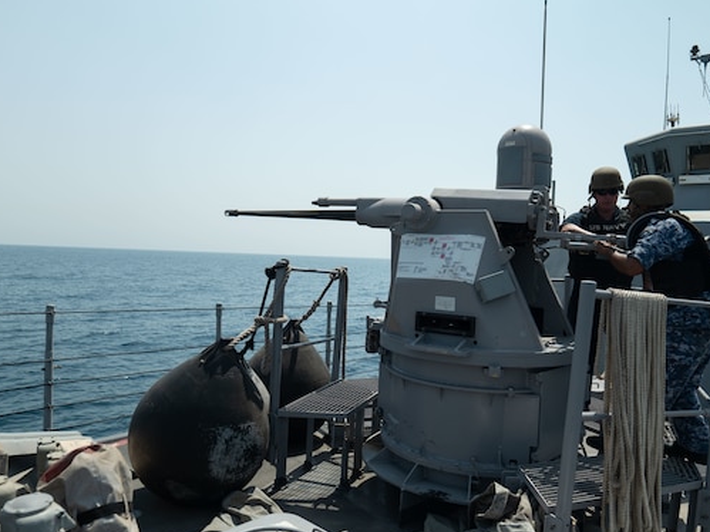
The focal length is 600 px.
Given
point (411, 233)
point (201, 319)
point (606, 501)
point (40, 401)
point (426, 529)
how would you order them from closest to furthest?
point (606, 501)
point (426, 529)
point (411, 233)
point (40, 401)
point (201, 319)

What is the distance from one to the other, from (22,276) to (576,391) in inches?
2634

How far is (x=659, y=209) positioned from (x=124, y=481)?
3.34 metres

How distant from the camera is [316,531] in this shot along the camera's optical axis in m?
2.37

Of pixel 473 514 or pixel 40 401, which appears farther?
pixel 40 401

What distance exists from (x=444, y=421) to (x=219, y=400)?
139 cm

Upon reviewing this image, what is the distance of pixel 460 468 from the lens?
3.56 meters

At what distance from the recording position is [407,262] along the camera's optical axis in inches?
151

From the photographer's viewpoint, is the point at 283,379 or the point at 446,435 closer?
the point at 446,435

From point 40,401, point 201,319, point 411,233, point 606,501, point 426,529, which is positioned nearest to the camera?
point 606,501

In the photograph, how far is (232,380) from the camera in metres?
3.82

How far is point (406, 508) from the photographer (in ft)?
12.0

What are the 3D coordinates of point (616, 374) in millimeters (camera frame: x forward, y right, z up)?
(2749, 1211, -504)

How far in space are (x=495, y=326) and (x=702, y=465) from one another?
4.45ft

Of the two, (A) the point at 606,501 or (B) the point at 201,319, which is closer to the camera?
(A) the point at 606,501

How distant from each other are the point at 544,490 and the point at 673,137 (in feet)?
21.8

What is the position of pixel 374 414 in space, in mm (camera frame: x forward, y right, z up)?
(4376, 146, -1089)

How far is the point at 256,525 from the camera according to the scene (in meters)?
2.42

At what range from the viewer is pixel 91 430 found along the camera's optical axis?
11.5 metres

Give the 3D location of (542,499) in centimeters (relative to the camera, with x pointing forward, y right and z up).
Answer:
(274, 86, -108)

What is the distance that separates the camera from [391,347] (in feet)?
12.7

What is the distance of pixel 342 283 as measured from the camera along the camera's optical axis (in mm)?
5092

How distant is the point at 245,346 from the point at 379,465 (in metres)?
1.28
